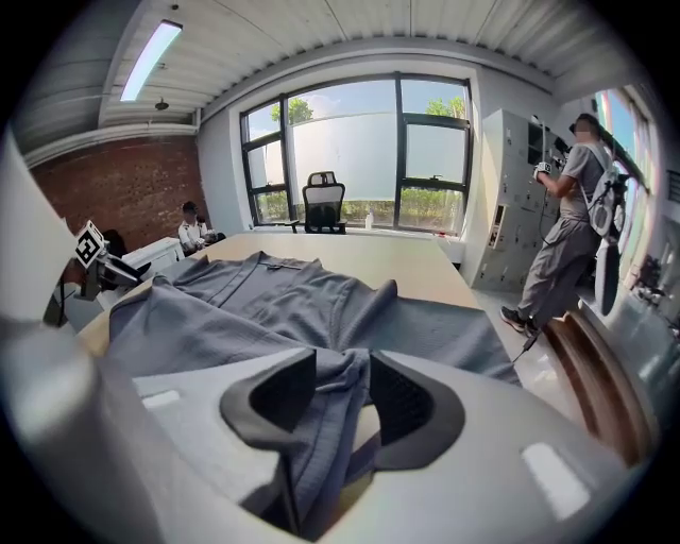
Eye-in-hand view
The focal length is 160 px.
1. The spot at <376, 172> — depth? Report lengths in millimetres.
1975 mm
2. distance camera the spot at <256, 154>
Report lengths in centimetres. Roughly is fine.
227 cm
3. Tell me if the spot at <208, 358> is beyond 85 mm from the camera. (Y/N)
Y
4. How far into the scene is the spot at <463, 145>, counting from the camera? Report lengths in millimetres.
1434 mm
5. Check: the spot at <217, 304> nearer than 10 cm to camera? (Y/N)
N
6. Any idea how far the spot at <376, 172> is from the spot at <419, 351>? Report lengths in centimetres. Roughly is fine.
236 cm
